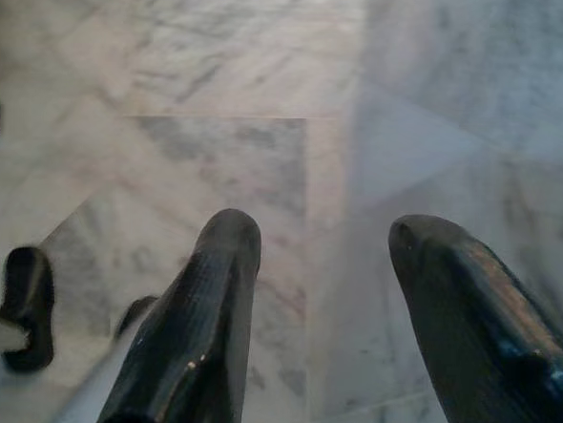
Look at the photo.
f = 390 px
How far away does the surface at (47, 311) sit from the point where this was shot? Approximately 0.61 m.
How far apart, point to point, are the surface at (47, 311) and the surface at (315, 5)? Approximately 0.67 m.
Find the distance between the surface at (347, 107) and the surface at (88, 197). Approximately 0.46 m.
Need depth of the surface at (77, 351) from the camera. Approximately 0.62 m.
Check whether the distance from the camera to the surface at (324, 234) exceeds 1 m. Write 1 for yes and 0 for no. 0
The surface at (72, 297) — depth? Approximately 0.62 m.
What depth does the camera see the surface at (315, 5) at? Approximately 0.66 m.
